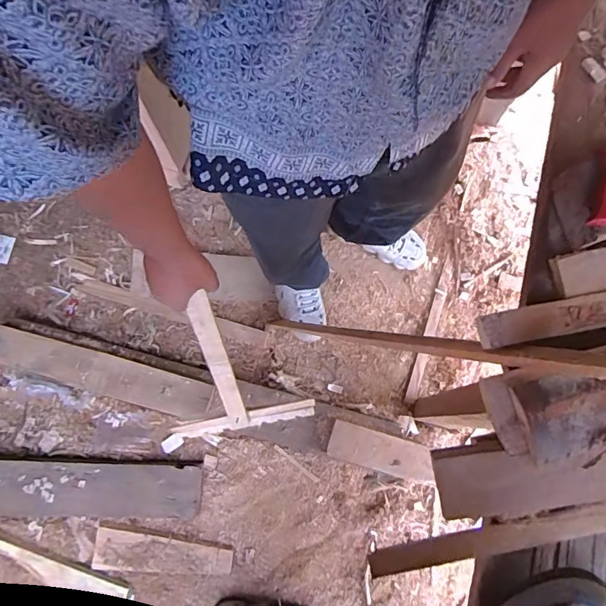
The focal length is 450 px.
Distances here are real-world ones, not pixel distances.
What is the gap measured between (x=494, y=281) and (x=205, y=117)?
1.000 m

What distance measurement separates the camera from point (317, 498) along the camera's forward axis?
1.177 m

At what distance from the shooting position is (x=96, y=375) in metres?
1.102

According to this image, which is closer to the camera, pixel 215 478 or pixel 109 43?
pixel 109 43

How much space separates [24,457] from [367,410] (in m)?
0.850

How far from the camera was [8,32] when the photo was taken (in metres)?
0.209

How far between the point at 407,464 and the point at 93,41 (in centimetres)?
106.0

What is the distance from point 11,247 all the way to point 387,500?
47.91 inches

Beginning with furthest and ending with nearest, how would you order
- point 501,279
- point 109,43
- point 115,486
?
point 501,279 > point 115,486 > point 109,43

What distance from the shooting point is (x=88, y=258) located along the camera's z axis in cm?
124.8

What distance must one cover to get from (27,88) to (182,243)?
285mm

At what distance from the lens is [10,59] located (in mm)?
226

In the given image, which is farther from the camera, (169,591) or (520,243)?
(520,243)

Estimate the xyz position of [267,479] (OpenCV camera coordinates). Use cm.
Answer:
(-9.1, 45.4, 116.9)

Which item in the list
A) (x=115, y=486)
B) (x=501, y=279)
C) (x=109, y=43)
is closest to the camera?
(x=109, y=43)

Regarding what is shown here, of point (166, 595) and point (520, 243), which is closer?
point (166, 595)

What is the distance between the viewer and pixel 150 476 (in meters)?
1.089

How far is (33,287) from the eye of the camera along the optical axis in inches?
48.52

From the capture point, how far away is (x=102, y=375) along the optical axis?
110.4 cm

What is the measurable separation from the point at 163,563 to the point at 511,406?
100.5 cm

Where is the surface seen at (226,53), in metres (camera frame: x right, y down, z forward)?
(-0.058, -0.191, 0.348)

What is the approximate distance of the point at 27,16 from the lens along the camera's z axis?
0.193 meters

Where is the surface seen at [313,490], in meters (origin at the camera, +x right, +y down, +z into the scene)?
(0.027, 0.487, 1.178)
